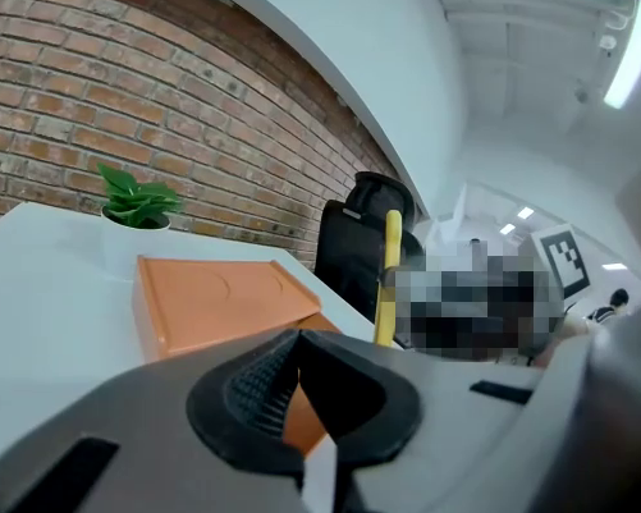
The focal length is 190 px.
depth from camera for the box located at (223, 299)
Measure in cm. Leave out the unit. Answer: 21.5
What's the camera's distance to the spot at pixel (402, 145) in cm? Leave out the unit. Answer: 101.3
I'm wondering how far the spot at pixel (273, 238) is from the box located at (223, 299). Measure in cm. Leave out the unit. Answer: 66.5
